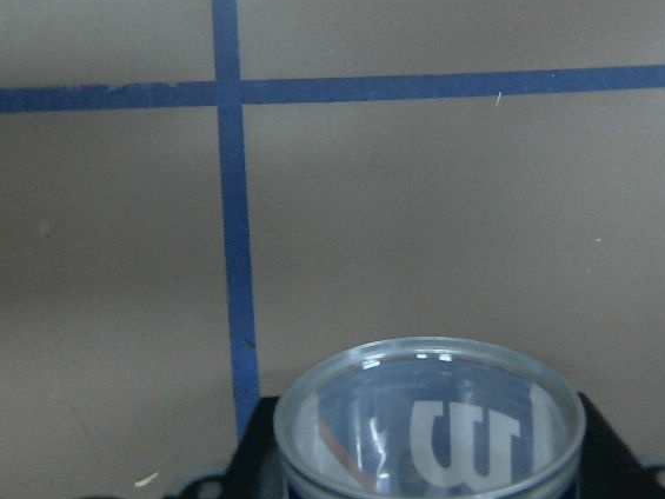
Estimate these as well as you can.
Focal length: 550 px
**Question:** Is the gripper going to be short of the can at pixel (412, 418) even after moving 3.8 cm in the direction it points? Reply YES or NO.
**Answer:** YES

